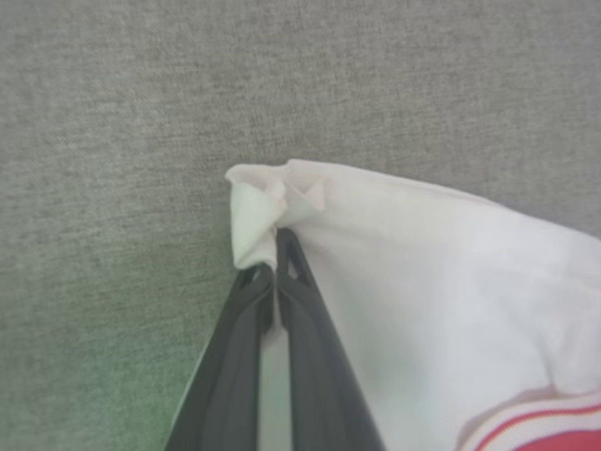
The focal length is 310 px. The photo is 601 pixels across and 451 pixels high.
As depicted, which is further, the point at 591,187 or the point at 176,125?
the point at 591,187

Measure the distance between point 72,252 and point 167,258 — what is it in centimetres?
2.6

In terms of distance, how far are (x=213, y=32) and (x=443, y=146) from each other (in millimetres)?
77

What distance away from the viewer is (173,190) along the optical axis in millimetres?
85

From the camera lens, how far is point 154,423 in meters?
0.092

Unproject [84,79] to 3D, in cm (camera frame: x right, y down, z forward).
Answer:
(-5.9, -4.0, 7.9)

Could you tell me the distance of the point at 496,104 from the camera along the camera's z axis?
0.322 feet

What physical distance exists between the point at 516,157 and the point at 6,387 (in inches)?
6.77

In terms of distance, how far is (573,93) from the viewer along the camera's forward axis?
103 millimetres

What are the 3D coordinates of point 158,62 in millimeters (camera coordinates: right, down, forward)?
(-40, -45, 82)

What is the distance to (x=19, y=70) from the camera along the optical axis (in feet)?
0.251

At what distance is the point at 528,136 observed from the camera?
0.101 m

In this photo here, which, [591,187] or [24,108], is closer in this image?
[24,108]

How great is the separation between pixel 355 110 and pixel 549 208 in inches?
2.96

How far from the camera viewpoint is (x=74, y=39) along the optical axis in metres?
0.078

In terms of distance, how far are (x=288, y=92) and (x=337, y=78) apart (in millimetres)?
15

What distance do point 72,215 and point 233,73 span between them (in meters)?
0.060

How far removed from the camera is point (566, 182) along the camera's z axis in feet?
0.343

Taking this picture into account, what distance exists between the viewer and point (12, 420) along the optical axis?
0.086 meters

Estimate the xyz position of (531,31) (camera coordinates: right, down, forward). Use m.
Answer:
(0.077, -0.065, 0.099)
